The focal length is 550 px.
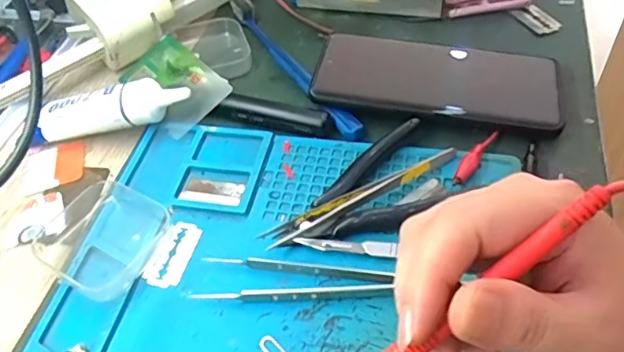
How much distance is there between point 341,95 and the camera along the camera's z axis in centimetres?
37.0

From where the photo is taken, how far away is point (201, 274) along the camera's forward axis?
304 mm

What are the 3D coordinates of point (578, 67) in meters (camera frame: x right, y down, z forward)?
(0.188, -0.077, 0.388)

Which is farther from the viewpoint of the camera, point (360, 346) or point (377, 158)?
point (377, 158)

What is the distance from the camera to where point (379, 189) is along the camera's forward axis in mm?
326

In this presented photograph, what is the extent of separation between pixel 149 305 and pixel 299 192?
0.357 ft

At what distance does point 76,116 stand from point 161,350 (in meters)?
0.184

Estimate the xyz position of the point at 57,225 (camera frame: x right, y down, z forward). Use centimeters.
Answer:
(-15.7, 3.0, 33.9)

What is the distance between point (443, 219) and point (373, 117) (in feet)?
0.611

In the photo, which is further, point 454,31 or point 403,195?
point 454,31

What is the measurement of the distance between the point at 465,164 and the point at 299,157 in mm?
105

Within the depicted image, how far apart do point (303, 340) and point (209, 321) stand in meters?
0.051

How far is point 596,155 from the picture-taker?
13.26 inches

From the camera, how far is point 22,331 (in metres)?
0.296

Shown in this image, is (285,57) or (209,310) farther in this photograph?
(285,57)

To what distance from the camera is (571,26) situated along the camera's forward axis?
0.433 meters

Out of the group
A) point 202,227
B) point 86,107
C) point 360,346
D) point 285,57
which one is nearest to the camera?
point 360,346

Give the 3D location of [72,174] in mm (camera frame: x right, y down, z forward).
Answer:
(-159, -1, 365)

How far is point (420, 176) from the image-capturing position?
337mm

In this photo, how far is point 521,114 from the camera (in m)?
0.353

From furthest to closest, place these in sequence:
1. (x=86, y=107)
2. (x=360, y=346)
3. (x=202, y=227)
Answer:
1. (x=86, y=107)
2. (x=202, y=227)
3. (x=360, y=346)

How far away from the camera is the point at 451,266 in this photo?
18.3 cm

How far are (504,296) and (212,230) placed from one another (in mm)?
194
